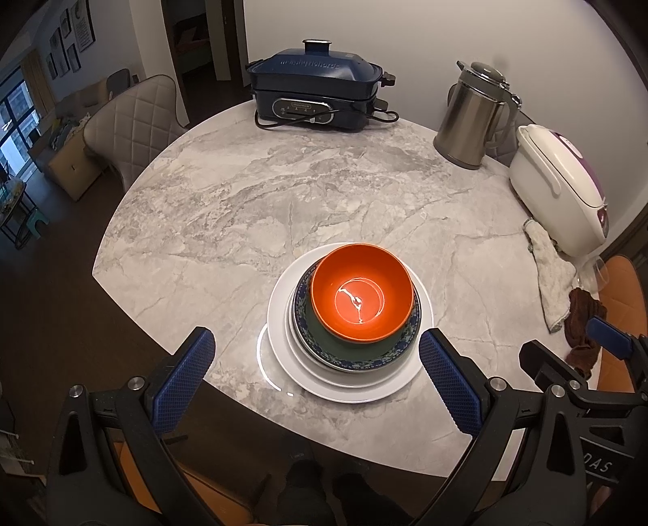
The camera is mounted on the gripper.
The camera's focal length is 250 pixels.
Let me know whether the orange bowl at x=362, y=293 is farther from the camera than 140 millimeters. Yes.
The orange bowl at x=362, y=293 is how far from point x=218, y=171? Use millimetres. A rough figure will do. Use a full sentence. Going straight from point x=218, y=171 to the orange bowl at x=362, y=293 covers 412 millimeters.
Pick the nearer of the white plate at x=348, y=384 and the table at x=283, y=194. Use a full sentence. Weighing the white plate at x=348, y=384 against the table at x=283, y=194 for camera distance, the nearer is the white plate.
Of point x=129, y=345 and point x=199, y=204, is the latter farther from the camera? No.
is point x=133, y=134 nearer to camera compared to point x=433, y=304 No.
